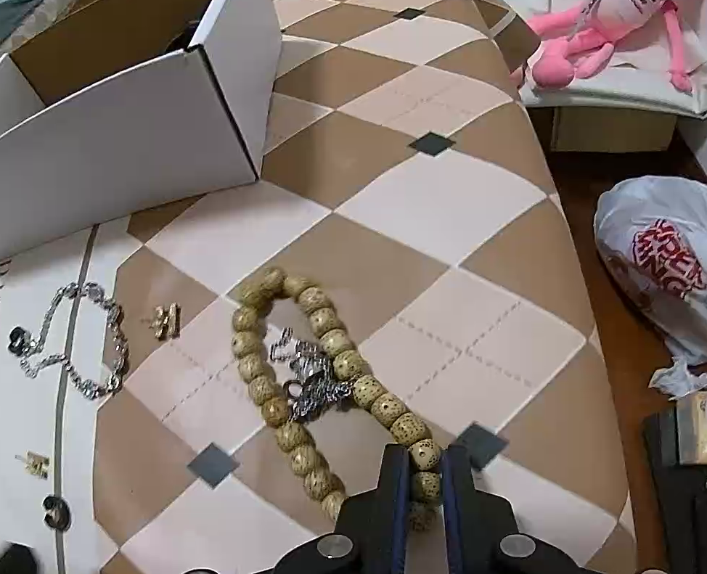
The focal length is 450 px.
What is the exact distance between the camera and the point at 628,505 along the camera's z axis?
4.27 inches

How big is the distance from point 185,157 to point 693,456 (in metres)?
0.60

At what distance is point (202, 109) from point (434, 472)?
14.2cm

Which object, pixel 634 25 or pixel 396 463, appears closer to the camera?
pixel 396 463

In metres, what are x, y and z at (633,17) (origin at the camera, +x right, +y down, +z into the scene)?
(0.421, -0.464, 0.526)

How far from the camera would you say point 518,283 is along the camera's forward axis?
14.3cm

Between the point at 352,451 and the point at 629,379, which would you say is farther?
the point at 629,379

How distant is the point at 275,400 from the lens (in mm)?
136

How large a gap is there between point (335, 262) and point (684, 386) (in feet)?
1.89

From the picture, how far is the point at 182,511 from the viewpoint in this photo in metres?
0.13

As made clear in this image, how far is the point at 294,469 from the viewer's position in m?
0.13

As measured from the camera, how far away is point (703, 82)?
0.49 metres

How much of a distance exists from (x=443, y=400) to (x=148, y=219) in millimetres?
148

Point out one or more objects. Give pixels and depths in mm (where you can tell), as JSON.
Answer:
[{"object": "wooden bead bracelet", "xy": [275, 411]}, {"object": "pink plush toy", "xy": [617, 11], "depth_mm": 535}, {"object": "white plastic bag", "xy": [675, 280], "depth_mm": 422}]

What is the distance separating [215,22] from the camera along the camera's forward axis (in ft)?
0.42

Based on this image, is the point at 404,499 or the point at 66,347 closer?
the point at 404,499

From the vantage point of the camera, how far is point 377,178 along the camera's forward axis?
174 millimetres

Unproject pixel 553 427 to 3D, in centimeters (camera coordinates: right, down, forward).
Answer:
(6.0, 4.2, 12.0)
